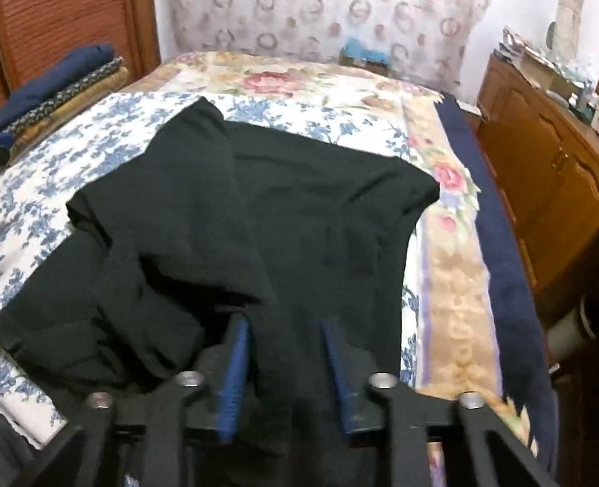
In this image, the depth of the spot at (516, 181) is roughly 128.6 centimetres.
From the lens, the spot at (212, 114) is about 29.6 centimetres away.
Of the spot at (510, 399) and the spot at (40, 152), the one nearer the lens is the spot at (40, 152).
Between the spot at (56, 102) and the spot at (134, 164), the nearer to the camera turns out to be the spot at (134, 164).
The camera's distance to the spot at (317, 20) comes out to 164.3 centimetres.
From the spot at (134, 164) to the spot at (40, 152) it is 28.3 centimetres.
